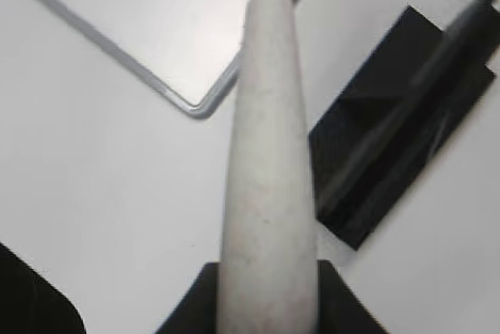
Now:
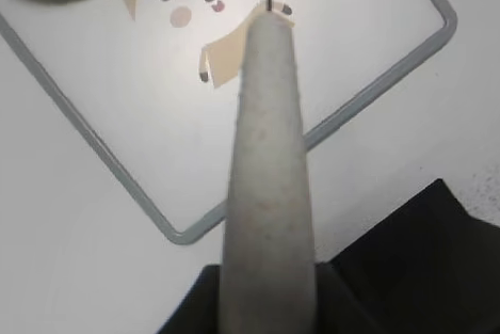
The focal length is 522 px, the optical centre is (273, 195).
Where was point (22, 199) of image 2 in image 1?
[51, 107]
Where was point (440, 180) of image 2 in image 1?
[411, 8]
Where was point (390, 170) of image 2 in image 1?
[364, 10]
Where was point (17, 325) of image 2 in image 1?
[66, 224]
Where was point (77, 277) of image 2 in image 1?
[111, 169]
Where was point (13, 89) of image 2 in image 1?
[26, 12]
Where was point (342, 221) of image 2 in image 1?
[333, 66]
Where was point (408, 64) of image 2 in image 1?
out of view
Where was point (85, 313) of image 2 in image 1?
[125, 199]
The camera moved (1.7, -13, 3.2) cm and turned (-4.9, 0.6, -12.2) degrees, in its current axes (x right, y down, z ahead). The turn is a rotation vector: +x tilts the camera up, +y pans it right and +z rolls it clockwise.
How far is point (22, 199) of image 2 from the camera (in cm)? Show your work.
Same point in image 1: (51, 107)
Lens distortion: small
Without the rotation = (51, 107) rotated by (4.9, -0.6, 12.2) degrees = (69, 13)
Disparity in y = 13 - 199 = -186 px
Pixels from centre = 13 - 195 = -182 px
Depth = (focal length * move down - pixels from centre * move ahead) / disparity = (522 * (-13) - (-182) * 3.2) / (-186) = (-6786 - (-582.4)) / (-186) = -6203.6 / (-186) = 33.4 cm
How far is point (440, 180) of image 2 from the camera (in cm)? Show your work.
Same point in image 1: (411, 8)
Lens distortion: small
Without the rotation = (411, 8) rotated by (4.9, -0.6, 12.2) degrees = (452, -9)
Disparity in y = -9 - 180 = -189 px
Pixels from centre = -9 - 195 = -204 px
Depth = (focal length * move down - pixels from centre * move ahead) / disparity = (522 * (-13) - (-204) * 3.2) / (-189) = (-6786 - (-652.8)) / (-189) = -6133.2 / (-189) = 32.5 cm
